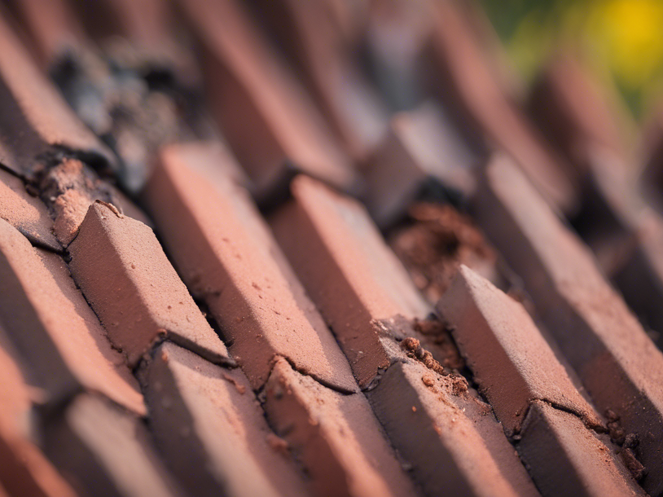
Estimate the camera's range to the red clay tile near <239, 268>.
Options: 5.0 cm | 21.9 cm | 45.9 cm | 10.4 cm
45.9 cm
